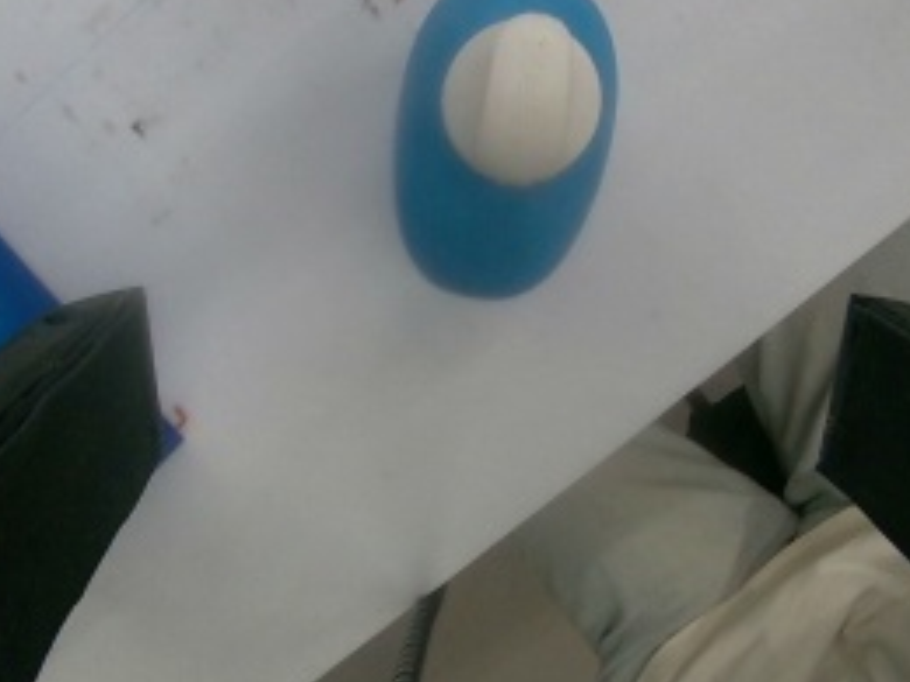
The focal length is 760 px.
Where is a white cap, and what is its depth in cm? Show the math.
Position in the image: (523, 96)
Opposite edges: (456, 149), (585, 53)
Span in the image = sqrt((585 - 456)**2 + (149 - 53)**2) = 161 px
True span ~ 3.2 cm
Distance from the camera = focal length * true span / span in the image = 760 * 3.2 / 161 = 15.1 cm
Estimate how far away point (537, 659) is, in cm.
108.3
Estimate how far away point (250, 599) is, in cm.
37.5
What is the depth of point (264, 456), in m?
0.364
